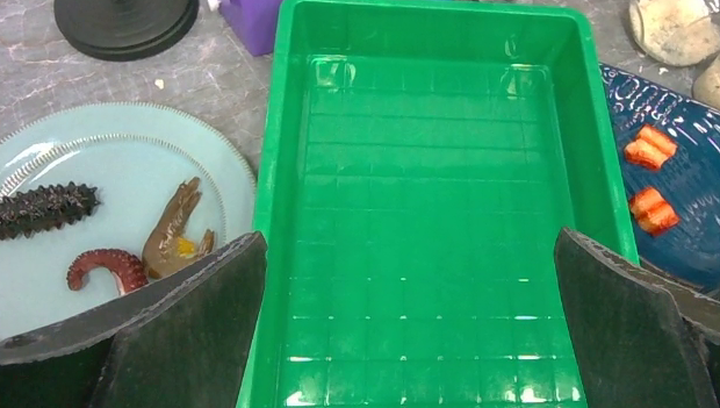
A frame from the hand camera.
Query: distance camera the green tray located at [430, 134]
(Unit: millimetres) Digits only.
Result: 407
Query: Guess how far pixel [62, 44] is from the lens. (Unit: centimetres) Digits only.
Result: 44.6
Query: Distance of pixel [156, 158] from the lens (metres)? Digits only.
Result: 0.393
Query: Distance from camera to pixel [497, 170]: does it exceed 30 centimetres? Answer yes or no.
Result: Yes.
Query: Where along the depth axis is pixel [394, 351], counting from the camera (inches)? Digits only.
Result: 13.6
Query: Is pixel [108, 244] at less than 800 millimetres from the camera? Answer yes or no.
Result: Yes.
